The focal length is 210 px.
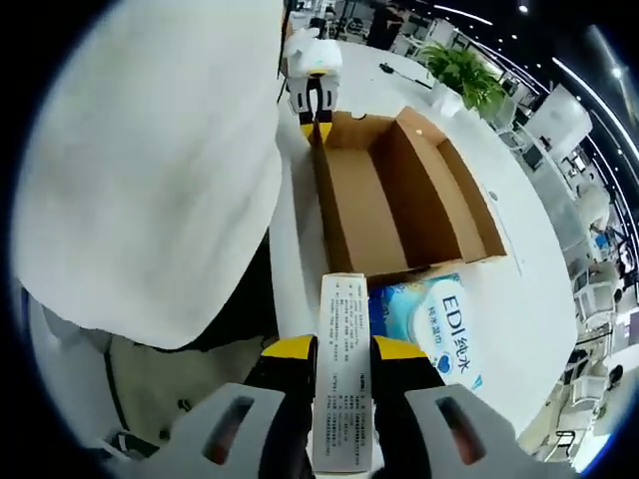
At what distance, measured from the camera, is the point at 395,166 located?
0.36 meters

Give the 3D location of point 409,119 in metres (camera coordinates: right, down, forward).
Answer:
(0.152, -0.251, 0.348)

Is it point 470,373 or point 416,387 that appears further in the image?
point 470,373

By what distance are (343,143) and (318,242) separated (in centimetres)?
21.8

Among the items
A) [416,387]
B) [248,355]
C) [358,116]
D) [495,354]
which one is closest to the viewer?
[416,387]

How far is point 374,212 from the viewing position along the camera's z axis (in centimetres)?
34.7

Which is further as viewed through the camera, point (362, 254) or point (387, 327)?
point (362, 254)

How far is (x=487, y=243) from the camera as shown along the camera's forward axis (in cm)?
32.8

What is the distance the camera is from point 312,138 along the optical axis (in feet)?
1.08

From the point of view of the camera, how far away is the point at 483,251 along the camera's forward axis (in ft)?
1.07

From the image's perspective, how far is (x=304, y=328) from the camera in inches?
9.86

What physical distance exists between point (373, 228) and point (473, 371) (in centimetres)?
25.1

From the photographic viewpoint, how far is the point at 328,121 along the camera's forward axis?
303 mm

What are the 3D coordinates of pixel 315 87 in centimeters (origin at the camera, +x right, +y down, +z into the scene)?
(-3.1, -26.2, 27.9)

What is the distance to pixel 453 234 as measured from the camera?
0.832 feet

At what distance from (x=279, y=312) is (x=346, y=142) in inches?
13.06

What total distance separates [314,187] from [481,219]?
326 mm

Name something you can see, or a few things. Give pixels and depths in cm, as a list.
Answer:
- blue soft pack (428, 324): 15.8 cm
- white carton (344, 369): 8.9 cm
